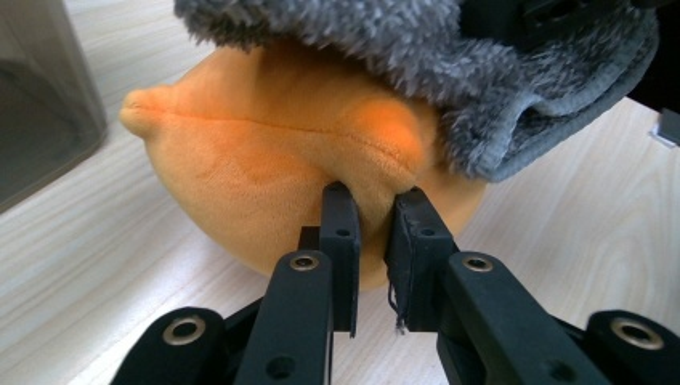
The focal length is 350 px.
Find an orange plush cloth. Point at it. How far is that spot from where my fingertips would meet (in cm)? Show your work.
Where the fingertips would meet: at (371, 212), depth ≈ 11.2 cm
Orange plush cloth: at (276, 122), depth ≈ 10.2 cm
Ahead = object depth − fingertip depth = 10.2 − 11.2 = -1.0 cm
Right of the fingertips ≈ -2.9 cm
Down from the fingertips ≈ -2.7 cm
Total distance = √(ahead² + right² + down²) = √((-1.0)² + (-2.9)² + (-2.7)²) = 4.1 cm
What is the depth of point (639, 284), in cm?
20.3
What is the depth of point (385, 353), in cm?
16.1
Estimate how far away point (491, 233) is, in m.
0.210
